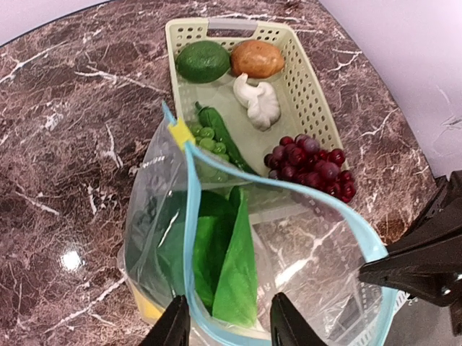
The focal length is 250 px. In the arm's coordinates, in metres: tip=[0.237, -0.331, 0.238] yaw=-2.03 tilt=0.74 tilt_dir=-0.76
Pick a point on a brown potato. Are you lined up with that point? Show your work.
Brown potato: at (255, 58)
Where the gripper would land, going straight down: (183, 264)
Error right in the picture ≈ 0.095 m
Error up in the picture ≈ 0.296 m
Picture right, in the arm's axes = (cos(yaw), sin(yaw)) = (cos(-2.03), sin(-2.03)) = (-0.443, -0.896)
Picture up, in the arm's axes = (-sin(yaw), cos(yaw)) = (0.896, -0.443)
Move = error right × picture right + error up × picture up = 0.095 × (-0.443, -0.896) + 0.296 × (0.896, -0.443) = (0.223, -0.216) m
Goal = tip + move = (0.237, -0.331) + (0.223, -0.216) = (0.460, -0.547) m
Length of the move = √(0.223² + (-0.216)²) = 0.310 m
Lined up (within 0.02 m)? 0.310 ≥ 0.02, so no
